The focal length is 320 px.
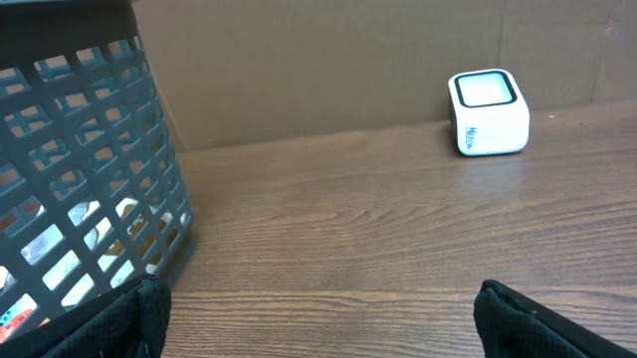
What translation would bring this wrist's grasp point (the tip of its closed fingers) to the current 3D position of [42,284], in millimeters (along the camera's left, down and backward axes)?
(172, 32, -105)

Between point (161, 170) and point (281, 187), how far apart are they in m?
0.185

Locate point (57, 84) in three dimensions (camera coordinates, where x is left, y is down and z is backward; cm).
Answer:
(17.7, -6.5, -21.6)

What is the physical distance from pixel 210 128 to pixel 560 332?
725 millimetres

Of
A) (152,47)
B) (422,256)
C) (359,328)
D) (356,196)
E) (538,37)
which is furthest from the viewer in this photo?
(152,47)

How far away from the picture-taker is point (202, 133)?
0.725 metres

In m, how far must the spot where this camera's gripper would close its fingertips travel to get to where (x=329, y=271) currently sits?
0.240

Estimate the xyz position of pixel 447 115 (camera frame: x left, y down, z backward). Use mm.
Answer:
(-233, -117, -588)

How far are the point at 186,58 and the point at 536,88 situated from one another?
64.1cm

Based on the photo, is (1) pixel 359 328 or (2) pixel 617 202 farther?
(2) pixel 617 202

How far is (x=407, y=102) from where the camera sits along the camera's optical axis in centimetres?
59.3

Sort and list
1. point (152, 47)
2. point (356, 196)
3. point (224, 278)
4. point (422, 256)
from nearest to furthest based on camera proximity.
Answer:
point (422, 256) → point (224, 278) → point (356, 196) → point (152, 47)

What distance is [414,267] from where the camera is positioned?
31.1 centimetres

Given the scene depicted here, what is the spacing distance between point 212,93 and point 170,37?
0.128m

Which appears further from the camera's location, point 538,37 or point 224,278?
point 538,37

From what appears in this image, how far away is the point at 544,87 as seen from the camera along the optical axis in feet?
1.748

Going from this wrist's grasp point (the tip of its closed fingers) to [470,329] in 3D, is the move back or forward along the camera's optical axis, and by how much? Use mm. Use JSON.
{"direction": "forward", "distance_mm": 153}

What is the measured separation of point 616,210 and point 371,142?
1.092 ft

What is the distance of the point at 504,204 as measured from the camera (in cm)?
36.1

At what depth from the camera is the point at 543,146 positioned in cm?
44.6

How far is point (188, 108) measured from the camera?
0.699m

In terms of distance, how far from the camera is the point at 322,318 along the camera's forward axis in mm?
282

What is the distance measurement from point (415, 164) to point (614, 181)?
0.732 ft

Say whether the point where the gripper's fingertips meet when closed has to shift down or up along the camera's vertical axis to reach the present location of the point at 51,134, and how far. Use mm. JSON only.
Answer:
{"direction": "up", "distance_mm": 64}

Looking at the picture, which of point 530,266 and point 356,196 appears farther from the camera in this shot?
point 356,196

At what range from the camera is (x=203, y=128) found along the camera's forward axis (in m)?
0.718

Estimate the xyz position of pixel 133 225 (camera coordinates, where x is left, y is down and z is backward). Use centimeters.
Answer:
(17.2, 4.2, -29.8)
